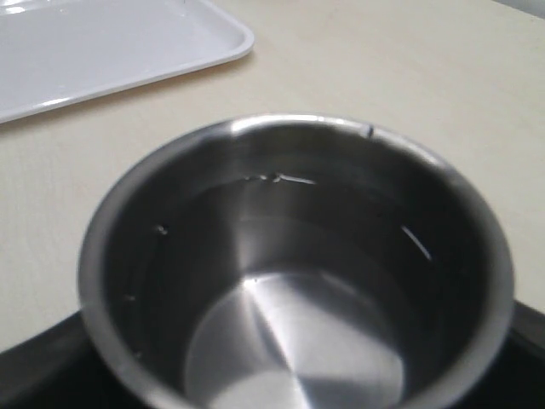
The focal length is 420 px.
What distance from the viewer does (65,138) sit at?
0.227m

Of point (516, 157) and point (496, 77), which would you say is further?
point (496, 77)

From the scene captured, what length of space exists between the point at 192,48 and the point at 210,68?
0.100ft

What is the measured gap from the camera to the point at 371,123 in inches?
9.91

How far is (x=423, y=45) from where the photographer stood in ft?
1.081

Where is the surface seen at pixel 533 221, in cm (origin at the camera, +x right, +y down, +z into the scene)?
(12.4, 1.6, 20.1)

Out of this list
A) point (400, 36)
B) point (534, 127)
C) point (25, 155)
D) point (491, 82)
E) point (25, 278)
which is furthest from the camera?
point (400, 36)

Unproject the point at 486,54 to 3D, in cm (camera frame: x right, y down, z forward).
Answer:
(16.3, -10.1, 32.2)

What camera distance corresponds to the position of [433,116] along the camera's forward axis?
0.260 metres

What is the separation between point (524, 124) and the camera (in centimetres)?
25.8

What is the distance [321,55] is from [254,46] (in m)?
0.051

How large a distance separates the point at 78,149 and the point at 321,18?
0.234 m

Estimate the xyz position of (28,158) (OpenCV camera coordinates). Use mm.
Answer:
(-123, -15, 214)

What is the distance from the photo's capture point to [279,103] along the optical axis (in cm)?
26.3

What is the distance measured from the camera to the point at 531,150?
0.240 meters

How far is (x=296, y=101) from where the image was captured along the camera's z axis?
26.5 centimetres

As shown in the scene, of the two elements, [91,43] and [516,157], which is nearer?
[516,157]

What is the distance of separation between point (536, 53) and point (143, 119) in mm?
300

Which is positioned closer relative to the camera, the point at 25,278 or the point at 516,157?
the point at 25,278

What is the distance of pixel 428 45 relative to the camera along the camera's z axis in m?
0.330

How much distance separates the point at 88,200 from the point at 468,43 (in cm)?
30.3

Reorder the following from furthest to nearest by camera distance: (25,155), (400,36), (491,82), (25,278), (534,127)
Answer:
(400,36), (491,82), (534,127), (25,155), (25,278)

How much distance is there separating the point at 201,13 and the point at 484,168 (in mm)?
237
